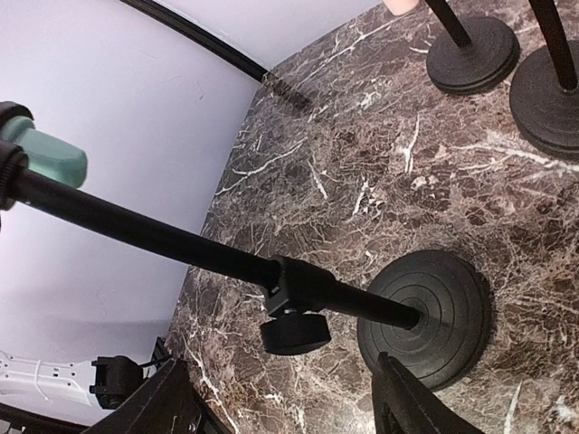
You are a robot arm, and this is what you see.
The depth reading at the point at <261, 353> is three hundred forty-nine millimetres.
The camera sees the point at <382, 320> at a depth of one hundred seventy-five millimetres.
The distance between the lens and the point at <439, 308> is one hundred ninety millimetres.
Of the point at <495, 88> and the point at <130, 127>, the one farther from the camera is the point at <130, 127>.
